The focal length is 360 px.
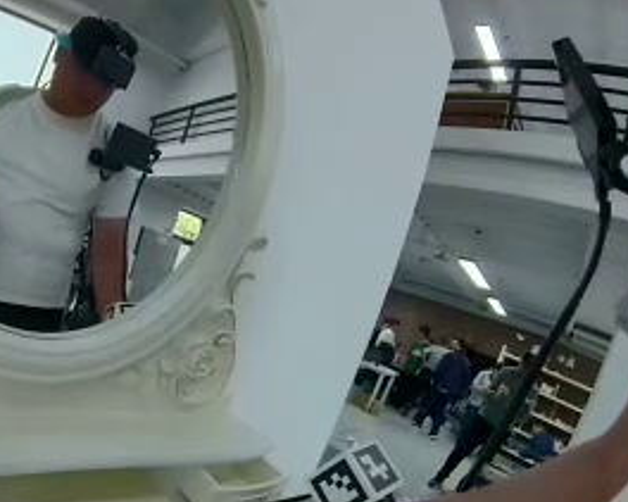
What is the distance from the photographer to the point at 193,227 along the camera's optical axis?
53.4 cm

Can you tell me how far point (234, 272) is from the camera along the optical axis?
0.59 meters

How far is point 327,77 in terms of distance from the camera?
2.491ft

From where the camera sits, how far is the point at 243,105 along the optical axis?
57.1 centimetres

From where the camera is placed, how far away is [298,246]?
0.76m

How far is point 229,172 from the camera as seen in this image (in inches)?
22.32

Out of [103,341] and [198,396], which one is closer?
[103,341]

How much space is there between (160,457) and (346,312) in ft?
2.28

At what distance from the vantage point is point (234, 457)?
0.47 metres

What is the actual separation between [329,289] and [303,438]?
462 millimetres

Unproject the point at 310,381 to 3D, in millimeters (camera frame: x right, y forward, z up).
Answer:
(1, 917, -341)

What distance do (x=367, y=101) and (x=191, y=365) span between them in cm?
73.8

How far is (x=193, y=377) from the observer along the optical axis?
54.0cm

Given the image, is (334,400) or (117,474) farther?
(334,400)

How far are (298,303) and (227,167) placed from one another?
1.156ft

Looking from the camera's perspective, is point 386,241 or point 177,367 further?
point 386,241

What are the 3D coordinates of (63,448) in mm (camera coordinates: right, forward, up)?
(-282, 298, -217)

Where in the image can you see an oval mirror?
[63,110]
